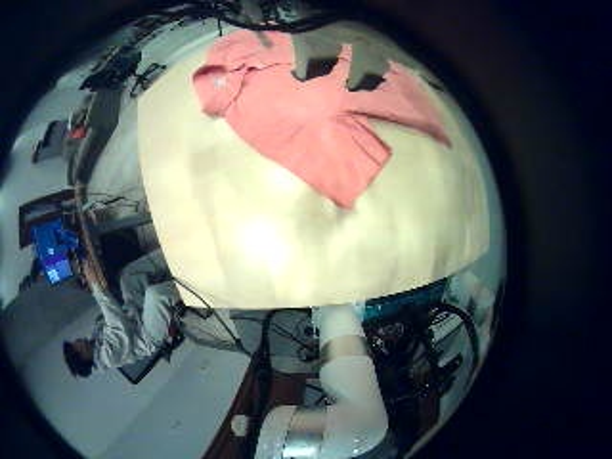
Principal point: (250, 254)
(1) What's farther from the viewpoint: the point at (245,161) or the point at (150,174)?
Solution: the point at (150,174)
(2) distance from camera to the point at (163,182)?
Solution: 30.3 cm
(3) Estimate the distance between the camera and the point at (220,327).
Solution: 148.3 cm
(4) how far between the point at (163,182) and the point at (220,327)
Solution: 155.8 cm
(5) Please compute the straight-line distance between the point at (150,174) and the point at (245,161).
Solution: 28.1 cm
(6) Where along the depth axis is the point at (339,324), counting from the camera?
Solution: 23.0 cm
